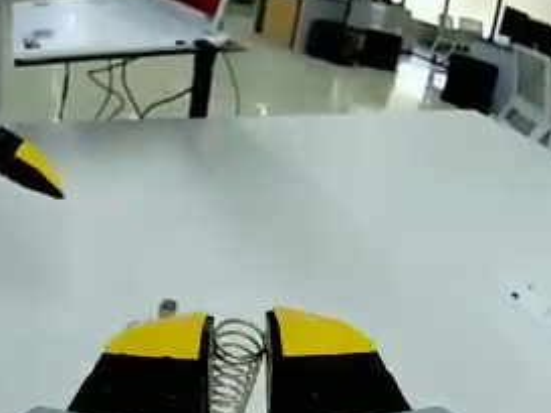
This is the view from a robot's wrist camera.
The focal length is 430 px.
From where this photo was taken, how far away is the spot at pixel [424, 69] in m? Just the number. 5.30
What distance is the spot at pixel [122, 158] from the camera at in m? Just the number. 0.50
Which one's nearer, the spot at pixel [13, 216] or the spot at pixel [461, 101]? spot at pixel [13, 216]
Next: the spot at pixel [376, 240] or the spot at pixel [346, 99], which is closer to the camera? spot at pixel [376, 240]
